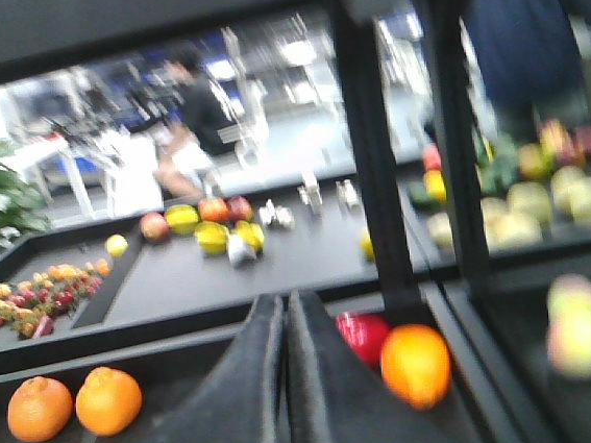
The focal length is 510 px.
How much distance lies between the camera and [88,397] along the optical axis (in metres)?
0.80

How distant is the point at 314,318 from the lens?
10.0 centimetres

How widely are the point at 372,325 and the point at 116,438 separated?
1.410ft

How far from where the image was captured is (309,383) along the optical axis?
0.08 metres

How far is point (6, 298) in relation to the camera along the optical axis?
138.9 centimetres

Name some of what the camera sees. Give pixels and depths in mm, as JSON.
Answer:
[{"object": "orange", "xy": [414, 363], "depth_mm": 698}, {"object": "black perforated shelf post", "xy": [375, 148], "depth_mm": 785}, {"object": "red pepper", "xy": [362, 331], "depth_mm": 804}]

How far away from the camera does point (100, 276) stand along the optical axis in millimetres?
1380

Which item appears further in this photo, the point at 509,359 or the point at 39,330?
the point at 39,330

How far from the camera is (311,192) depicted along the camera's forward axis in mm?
1488

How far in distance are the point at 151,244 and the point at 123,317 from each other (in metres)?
0.41

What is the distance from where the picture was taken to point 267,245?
134.1 centimetres

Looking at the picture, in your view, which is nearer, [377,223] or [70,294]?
[377,223]

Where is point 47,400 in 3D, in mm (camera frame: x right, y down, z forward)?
(-388, 280, 823)

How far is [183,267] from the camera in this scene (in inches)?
52.62

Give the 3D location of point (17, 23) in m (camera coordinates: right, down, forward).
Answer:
(-0.190, -0.136, 0.348)

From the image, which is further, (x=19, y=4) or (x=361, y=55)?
(x=361, y=55)

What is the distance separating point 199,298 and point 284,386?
3.579 ft

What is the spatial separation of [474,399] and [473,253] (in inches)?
7.11
